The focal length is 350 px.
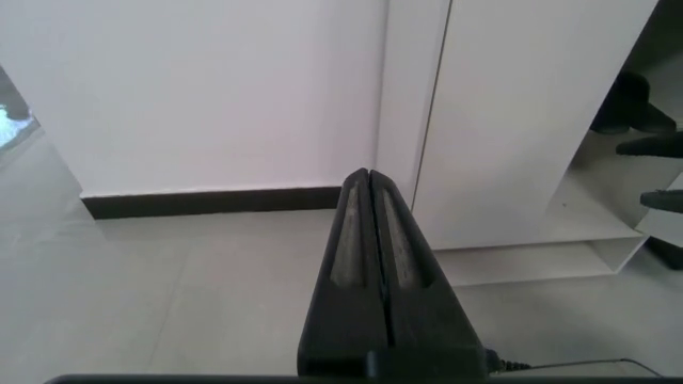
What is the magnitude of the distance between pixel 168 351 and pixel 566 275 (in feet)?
1.97

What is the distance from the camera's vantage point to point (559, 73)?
335mm

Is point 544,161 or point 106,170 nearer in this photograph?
point 544,161

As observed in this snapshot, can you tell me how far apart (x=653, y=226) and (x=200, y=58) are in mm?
682

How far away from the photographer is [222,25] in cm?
45.2

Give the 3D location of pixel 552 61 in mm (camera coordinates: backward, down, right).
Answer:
(-327, -128, 200)

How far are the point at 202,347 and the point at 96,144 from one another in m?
0.36

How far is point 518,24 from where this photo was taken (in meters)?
0.30

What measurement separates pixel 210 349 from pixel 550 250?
0.56 meters

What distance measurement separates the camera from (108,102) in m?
0.51

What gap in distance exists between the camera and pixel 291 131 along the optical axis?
1.871 feet

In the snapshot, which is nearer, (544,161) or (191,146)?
(544,161)

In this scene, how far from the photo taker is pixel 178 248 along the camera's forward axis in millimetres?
564

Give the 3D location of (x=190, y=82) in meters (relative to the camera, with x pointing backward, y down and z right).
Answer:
(-0.499, -0.164, -0.216)

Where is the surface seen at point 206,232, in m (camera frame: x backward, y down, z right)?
(-0.588, 0.060, -0.226)

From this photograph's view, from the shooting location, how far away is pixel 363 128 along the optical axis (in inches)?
22.75

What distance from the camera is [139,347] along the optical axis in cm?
44.8

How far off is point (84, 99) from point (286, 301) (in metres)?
0.41

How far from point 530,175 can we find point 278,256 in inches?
14.93

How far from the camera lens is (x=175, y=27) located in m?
0.45
